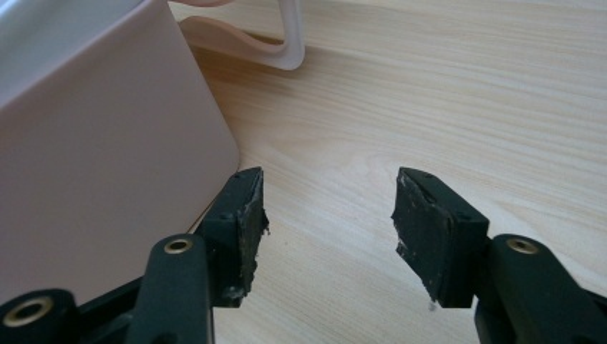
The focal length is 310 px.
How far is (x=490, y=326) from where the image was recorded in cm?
6.6

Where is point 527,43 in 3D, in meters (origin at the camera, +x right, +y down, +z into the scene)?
(0.187, -0.106, 0.256)

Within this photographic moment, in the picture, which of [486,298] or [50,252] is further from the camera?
[50,252]

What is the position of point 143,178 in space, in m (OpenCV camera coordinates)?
(-0.082, 0.004, 0.160)

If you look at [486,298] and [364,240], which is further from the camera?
[364,240]

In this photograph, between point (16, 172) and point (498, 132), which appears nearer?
point (16, 172)

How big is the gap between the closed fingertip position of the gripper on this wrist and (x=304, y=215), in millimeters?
94

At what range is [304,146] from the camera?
0.235 meters

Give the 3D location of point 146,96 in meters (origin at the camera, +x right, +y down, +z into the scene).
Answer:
(-0.073, -0.035, 0.144)

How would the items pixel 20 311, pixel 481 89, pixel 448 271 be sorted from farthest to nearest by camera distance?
pixel 481 89, pixel 448 271, pixel 20 311

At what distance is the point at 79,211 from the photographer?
0.138 meters

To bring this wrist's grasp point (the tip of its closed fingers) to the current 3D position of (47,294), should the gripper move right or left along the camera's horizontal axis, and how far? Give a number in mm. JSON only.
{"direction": "left", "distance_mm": 56}

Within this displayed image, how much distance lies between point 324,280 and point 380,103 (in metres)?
0.143

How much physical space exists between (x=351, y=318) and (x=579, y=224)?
137mm

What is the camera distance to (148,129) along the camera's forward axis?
152 mm

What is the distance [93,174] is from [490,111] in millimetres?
248

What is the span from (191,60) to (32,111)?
0.241ft

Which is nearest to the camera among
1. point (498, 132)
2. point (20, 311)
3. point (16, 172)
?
point (20, 311)

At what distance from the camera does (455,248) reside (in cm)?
7.2

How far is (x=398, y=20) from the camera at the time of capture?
30.5cm

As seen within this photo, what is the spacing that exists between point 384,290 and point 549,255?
0.117 meters

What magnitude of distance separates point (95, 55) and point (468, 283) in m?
0.146

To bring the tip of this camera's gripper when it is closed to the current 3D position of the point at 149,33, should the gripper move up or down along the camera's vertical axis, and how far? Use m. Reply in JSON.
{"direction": "up", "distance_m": 0.066}

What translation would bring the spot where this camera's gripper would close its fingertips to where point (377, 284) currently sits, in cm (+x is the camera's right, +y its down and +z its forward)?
(3.2, 5.6, 6.0)

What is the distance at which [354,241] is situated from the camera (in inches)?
7.39

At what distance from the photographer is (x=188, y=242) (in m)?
0.068

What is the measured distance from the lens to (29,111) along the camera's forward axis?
108mm
